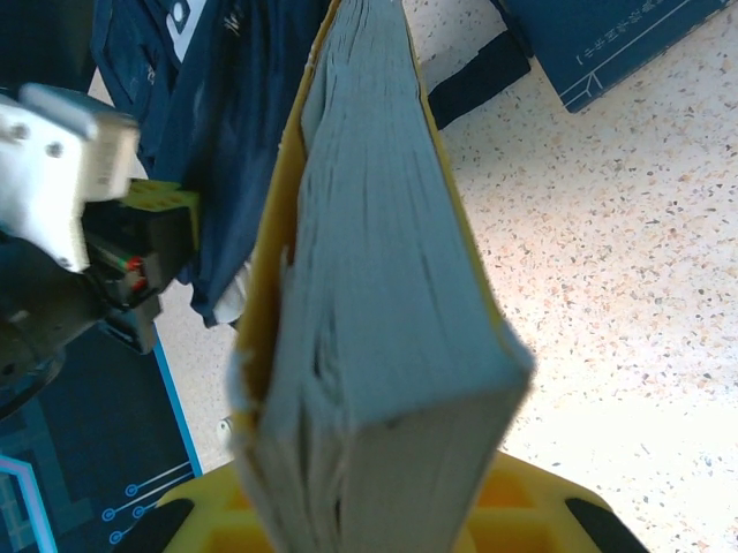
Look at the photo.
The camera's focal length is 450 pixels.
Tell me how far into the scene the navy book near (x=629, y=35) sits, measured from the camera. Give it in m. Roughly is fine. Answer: ~0.19 m
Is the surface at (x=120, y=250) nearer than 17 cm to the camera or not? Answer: Nope
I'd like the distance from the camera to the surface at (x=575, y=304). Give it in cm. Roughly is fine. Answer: ~24 cm
